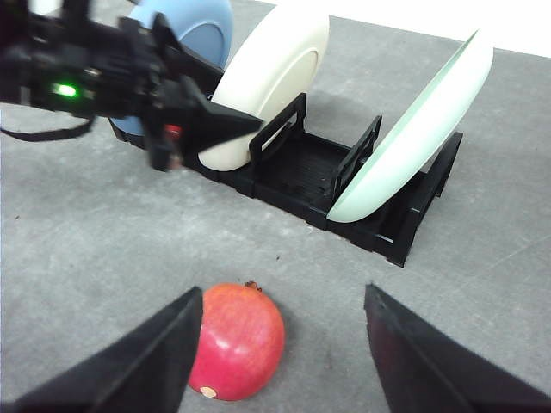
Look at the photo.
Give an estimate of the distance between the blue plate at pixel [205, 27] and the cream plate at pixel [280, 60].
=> Somewhere around 139 mm.
